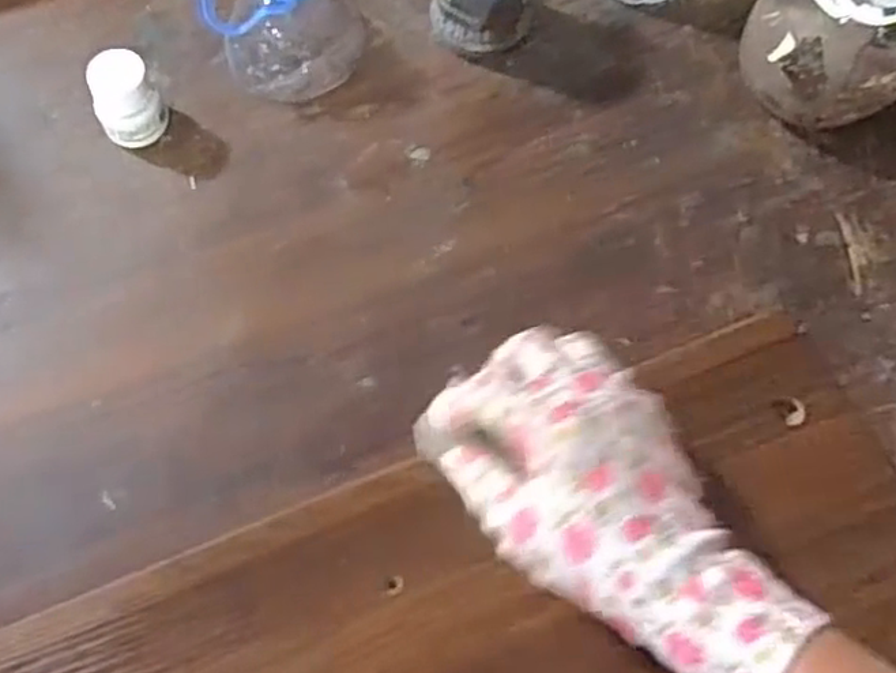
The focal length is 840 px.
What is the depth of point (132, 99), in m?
0.484
